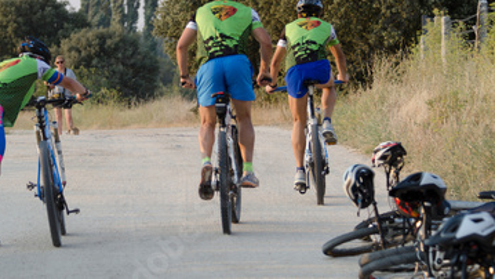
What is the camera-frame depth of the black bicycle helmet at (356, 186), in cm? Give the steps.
Edges: (359, 163), (359, 209)
Physical size across the view ≈ 28.4 cm
Apparent size = 209 - 163 = 46 px
Focal length ≈ 1830 px
Depth = focal length × physical size / apparent size = 1830 × 28.4 / 46 = 1129.8 cm
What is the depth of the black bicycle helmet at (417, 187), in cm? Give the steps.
Edges: (389, 190), (445, 193)
Physical size across the view ≈ 31.9 cm
Apparent size = √((445 - 389)² + (193 - 190)²) = 56 px
Depth = focal length × physical size / apparent size = 1830 × 31.9 / 56 = 1042.4 cm
